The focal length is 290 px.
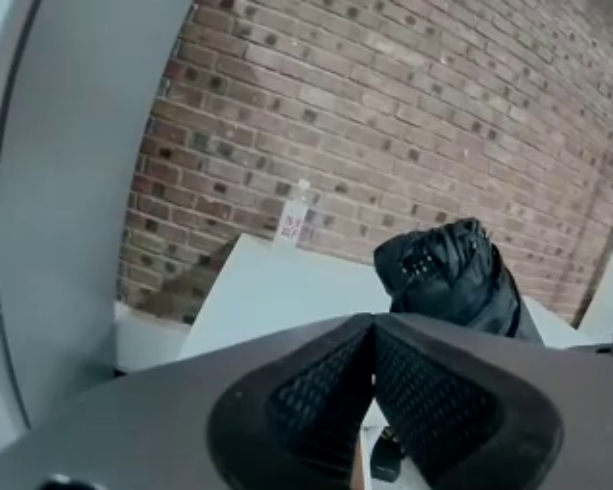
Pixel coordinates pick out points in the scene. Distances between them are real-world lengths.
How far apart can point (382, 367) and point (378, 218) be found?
850 millimetres

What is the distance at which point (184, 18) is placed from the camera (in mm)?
610

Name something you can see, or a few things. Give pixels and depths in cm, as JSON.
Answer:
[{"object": "umbrella", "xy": [450, 278], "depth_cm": 15.8}]

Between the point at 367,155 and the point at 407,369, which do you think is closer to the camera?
the point at 407,369

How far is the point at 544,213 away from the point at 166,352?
1.557m

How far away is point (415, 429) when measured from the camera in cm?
9.1

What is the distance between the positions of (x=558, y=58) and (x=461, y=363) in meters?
1.380

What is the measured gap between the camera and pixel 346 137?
2.683ft

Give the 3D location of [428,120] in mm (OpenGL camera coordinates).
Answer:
(385, 389, -809)

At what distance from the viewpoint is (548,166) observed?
2.956 feet

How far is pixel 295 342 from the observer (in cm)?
9.5

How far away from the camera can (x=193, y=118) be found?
773 mm

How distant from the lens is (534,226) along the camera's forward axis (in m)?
0.994

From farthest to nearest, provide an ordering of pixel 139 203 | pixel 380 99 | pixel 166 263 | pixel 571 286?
pixel 571 286
pixel 166 263
pixel 139 203
pixel 380 99

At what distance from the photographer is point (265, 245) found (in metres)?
0.871

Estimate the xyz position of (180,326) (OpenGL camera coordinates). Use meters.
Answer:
(-0.431, -0.287, -1.012)

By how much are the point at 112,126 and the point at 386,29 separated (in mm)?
784

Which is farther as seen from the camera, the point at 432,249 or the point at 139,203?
the point at 139,203
